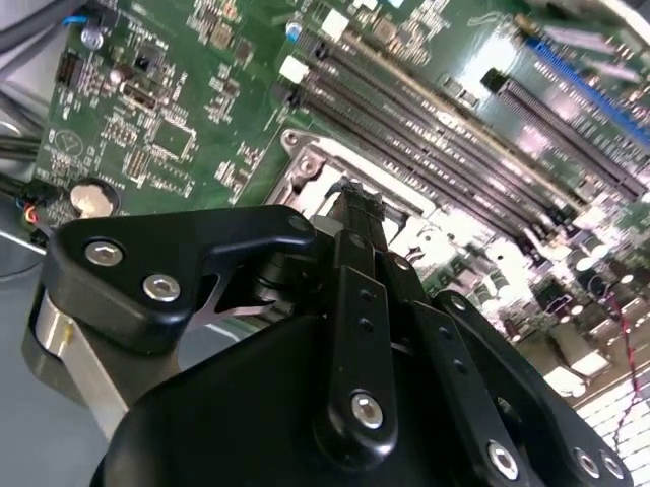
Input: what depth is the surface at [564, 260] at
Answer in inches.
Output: approx. 8.4 in
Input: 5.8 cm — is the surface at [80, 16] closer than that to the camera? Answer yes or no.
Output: no
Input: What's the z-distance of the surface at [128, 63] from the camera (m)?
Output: approx. 0.163 m
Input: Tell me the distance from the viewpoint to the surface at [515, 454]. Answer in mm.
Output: approx. 67 mm
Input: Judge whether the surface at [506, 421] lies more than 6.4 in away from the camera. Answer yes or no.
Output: no
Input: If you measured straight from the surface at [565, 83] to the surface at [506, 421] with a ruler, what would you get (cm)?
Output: approx. 14.2 cm
